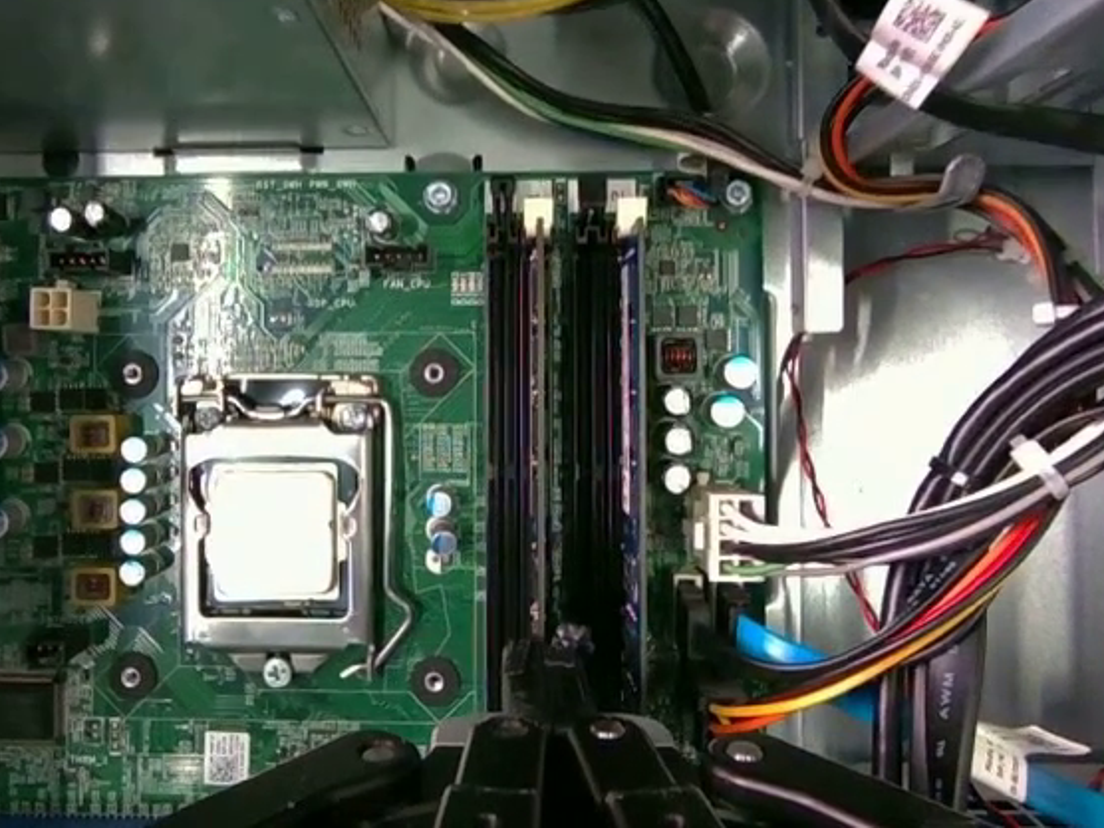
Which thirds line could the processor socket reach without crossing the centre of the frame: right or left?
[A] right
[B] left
B
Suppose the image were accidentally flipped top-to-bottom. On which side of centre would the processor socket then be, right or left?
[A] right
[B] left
B
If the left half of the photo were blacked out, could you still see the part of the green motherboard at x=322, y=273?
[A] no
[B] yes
A
